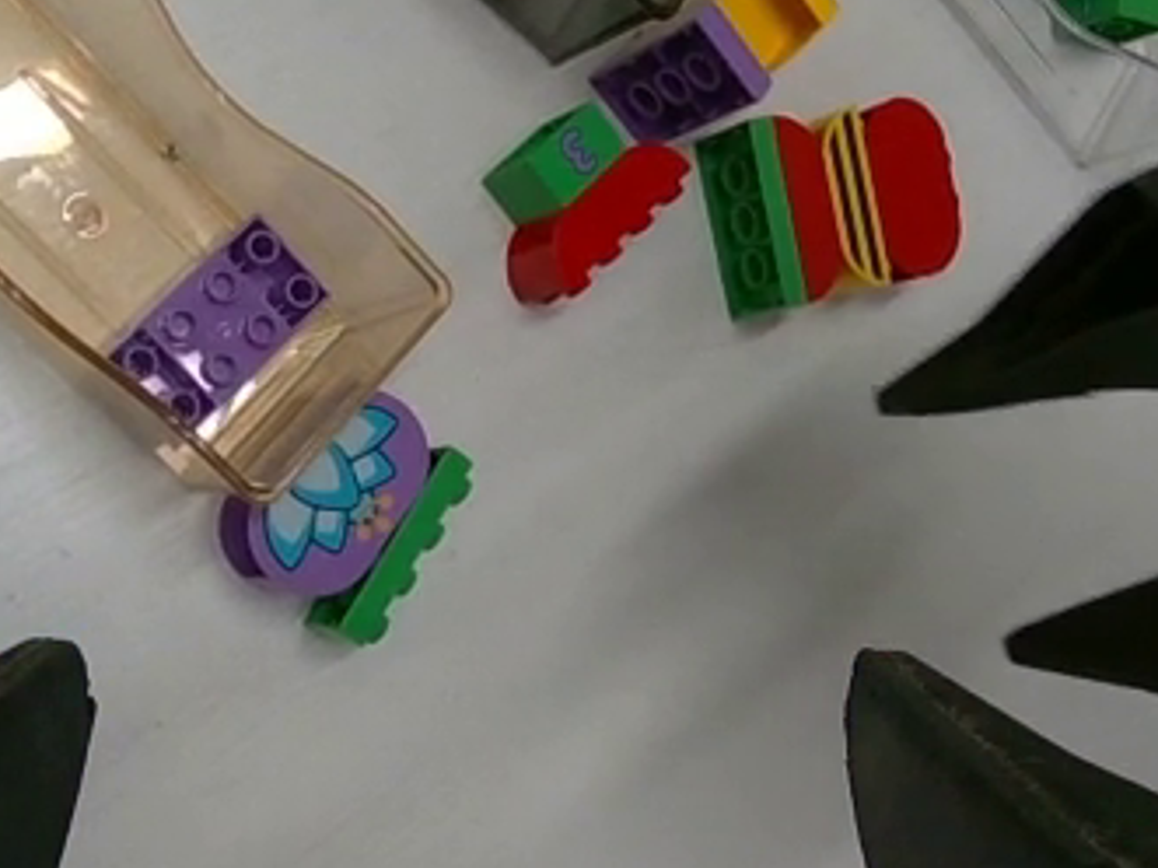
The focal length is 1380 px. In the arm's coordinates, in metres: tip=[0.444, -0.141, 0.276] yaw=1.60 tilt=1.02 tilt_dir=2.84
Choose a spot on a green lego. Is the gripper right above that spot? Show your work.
Green lego: pixel (540, 180)
Where the gripper would land: (50, 626)
Offset right in the image ≈ 0.135 m
Offset up in the image ≈ 0.135 m
Image right, in the arm's axes = (cos(yaw), sin(yaw)) = (cos(1.60), sin(1.60)) = (-0.029, 1.000)
Image up, in the arm's axes = (-sin(yaw), cos(yaw)) = (-1.000, -0.029)
Move = offset right · image right + offset up · image up = 0.135 · (-0.029, 1.000) + 0.135 · (-1.000, -0.029) = (-0.139, 0.131) m
New position = tip + move = (0.444, -0.141) + (-0.139, 0.131) = (0.305, -0.010) m
Distance to move = √((-0.139)² + 0.131²) = 0.191 m
Lined up (within 0.02 m)? 0.191 ≥ 0.02, so no
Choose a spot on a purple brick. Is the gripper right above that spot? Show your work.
Purple brick: pixel (222, 327)
Where the gripper would land: (50, 626)
Offset right in the image ≈ 0.039 m
Offset up in the image ≈ 0.082 m
Image right, in the arm's axes = (cos(yaw), sin(yaw)) = (cos(1.60), sin(1.60)) = (-0.029, 1.000)
Image up, in the arm's axes = (-sin(yaw), cos(yaw)) = (-1.000, -0.029)
Move = offset right · image right + offset up · image up = 0.039 · (-0.029, 1.000) + 0.082 · (-1.000, -0.029) = (-0.083, 0.037) m
New position = tip + move = (0.444, -0.141) + (-0.083, 0.037) = (0.361, -0.104) m
Distance to move = √((-0.083)² + 0.037²) = 0.091 m
Lined up (within 0.02 m)? 0.091 ≥ 0.02, so no
